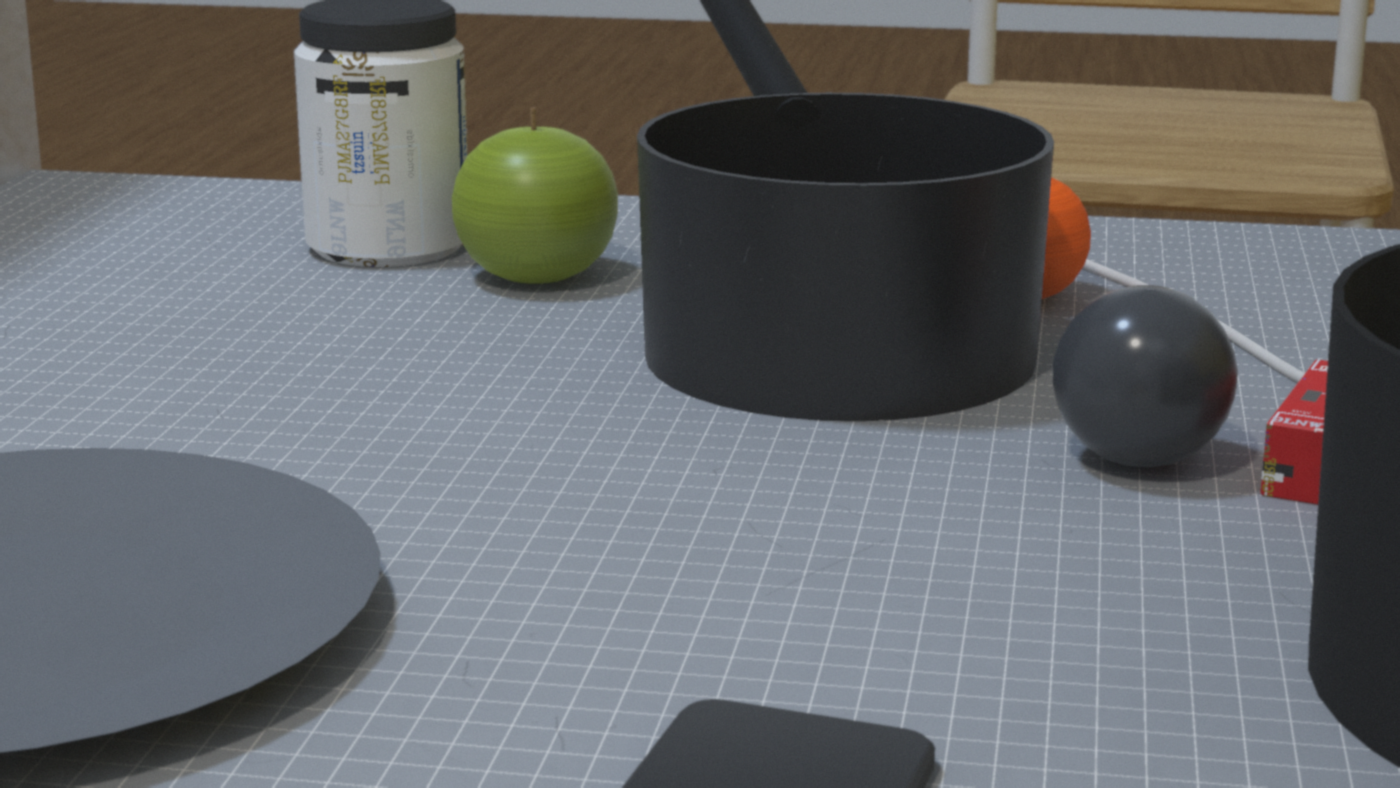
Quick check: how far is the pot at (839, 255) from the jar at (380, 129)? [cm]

29.3 centimetres

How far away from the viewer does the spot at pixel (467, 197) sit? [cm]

104.1 centimetres

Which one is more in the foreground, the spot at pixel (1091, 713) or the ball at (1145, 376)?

the spot at pixel (1091, 713)

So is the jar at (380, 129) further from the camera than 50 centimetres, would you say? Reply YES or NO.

YES

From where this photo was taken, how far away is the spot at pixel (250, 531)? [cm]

75.9 centimetres

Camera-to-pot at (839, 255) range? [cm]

86.7 centimetres

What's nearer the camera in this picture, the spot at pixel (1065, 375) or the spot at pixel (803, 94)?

the spot at pixel (1065, 375)

